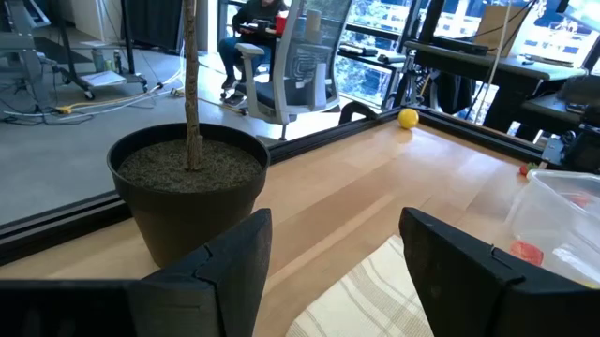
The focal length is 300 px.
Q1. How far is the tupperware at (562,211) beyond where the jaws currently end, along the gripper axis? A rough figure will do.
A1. Roughly 0.18 meters.

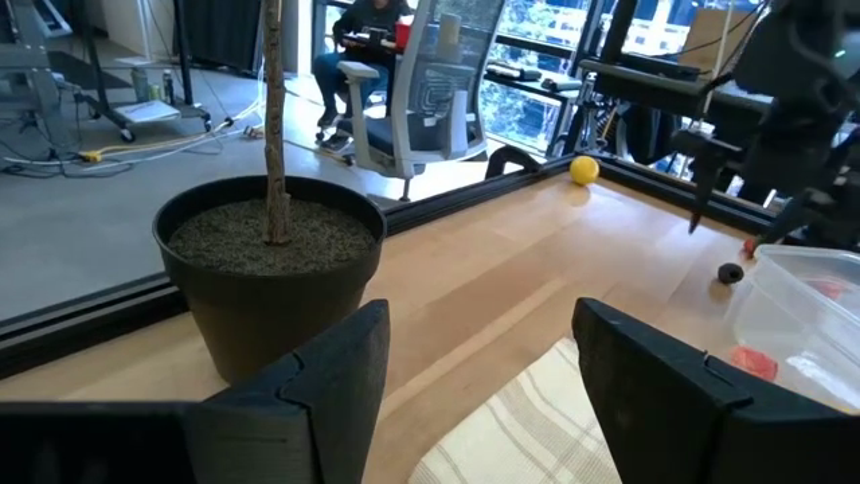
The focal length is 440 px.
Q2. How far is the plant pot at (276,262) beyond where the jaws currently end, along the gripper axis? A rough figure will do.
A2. Roughly 0.10 meters.

